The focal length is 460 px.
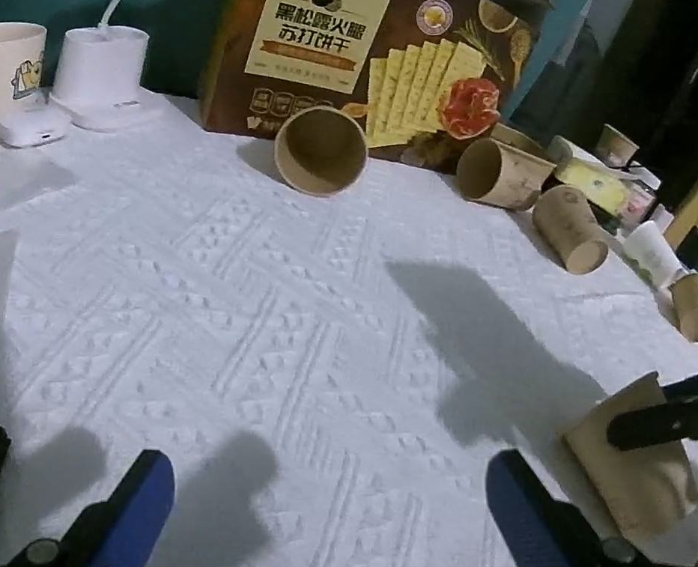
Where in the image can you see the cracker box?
(371, 44)

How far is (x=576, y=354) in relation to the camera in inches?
13.56

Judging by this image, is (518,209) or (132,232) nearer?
(132,232)

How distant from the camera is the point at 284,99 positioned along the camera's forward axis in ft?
1.365

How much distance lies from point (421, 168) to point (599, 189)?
0.302 m

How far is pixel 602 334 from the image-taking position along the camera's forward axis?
39.3cm

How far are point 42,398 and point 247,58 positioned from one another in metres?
0.336

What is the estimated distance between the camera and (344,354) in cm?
24.7

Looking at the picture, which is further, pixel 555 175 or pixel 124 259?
pixel 555 175

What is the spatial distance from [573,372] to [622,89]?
1.223m

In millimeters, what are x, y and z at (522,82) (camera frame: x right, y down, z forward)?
(260, -306, 611)

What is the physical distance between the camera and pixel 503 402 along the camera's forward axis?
266 millimetres

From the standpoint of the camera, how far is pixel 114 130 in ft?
1.151

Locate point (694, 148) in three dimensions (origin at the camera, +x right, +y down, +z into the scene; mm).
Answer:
(952, -399, 969)

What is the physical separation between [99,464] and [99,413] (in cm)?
2.4

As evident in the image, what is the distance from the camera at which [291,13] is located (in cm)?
35.9

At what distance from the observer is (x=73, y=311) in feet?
0.644

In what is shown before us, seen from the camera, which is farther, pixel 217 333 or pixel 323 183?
pixel 323 183

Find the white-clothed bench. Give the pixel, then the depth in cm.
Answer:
(302, 299), 26.8 cm
